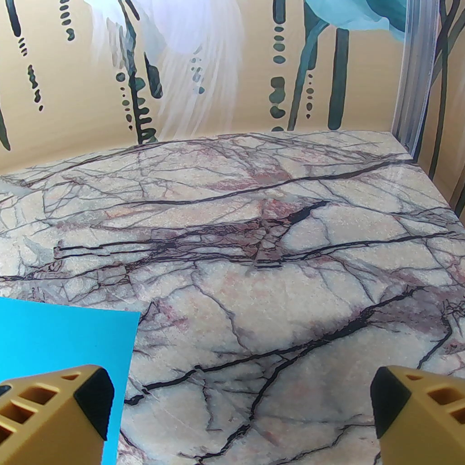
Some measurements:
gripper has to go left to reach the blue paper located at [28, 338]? yep
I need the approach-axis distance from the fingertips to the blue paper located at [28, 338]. around 7.5 cm
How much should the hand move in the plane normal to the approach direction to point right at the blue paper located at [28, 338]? left by 18.2 cm, then down by 8.0 cm
